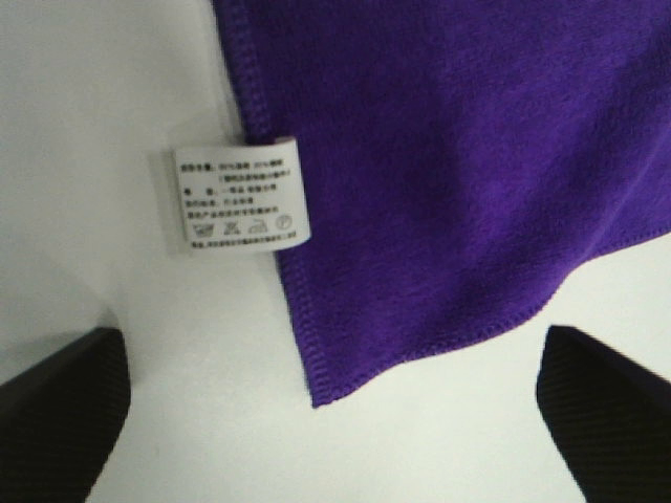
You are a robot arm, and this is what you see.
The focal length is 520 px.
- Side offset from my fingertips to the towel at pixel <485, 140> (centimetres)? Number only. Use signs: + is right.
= 4.2
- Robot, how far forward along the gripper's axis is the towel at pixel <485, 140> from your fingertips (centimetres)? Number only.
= 3.9
